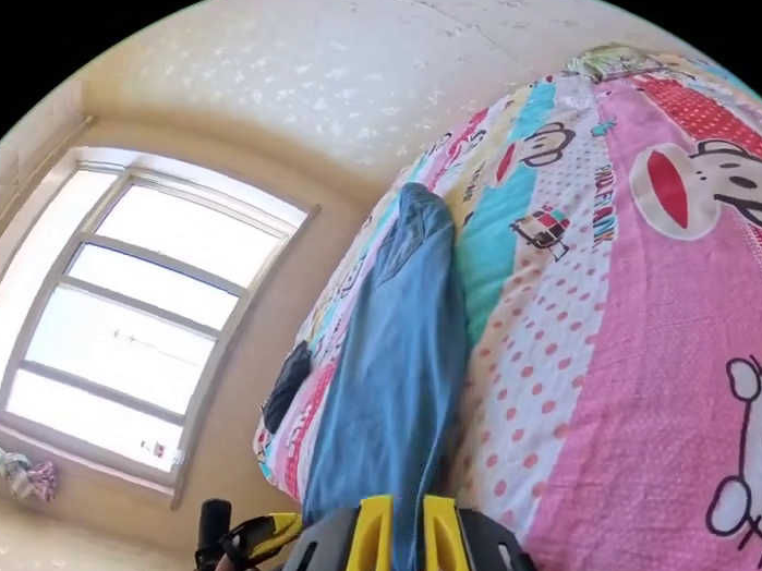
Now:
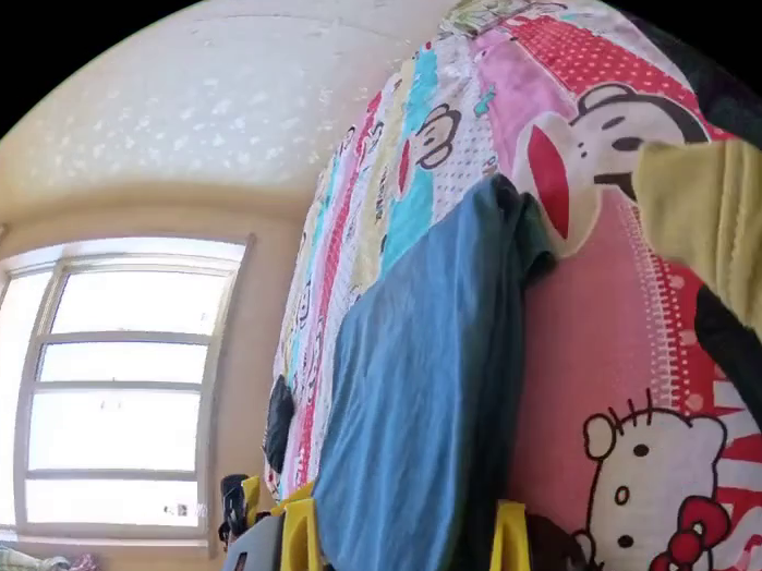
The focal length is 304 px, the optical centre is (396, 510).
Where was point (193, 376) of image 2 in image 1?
[215, 321]
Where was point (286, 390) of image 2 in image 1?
[306, 353]
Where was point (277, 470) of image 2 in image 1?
[271, 430]
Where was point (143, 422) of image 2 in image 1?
[150, 350]
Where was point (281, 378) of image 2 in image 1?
[304, 343]
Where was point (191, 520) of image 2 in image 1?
[164, 463]
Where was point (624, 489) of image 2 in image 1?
out of view
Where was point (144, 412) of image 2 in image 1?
[154, 340]
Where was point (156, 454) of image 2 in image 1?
[151, 387]
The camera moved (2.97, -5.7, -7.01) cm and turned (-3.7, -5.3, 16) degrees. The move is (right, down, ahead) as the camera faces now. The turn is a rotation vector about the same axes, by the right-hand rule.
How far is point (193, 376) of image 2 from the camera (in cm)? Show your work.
In image 1: (215, 321)
Lens distortion: too large to triangulate
Depth by eye: about 144.0 cm
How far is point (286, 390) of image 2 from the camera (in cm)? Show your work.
In image 1: (306, 353)
Lens distortion: too large to triangulate
Depth by eye: about 84.1 cm
